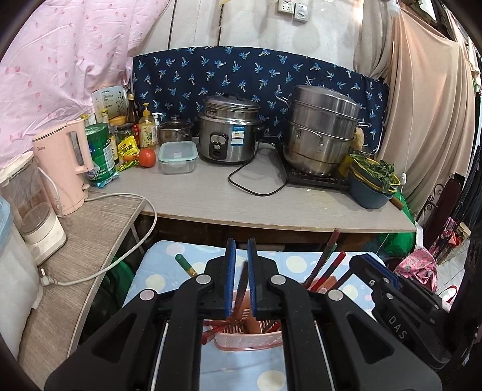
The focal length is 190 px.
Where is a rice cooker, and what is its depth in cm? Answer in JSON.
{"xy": [230, 127], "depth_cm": 64.2}
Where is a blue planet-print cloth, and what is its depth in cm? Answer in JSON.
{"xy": [163, 275], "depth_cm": 36.4}
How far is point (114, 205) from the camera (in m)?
0.43
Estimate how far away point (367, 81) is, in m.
0.70
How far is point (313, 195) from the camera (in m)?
0.64
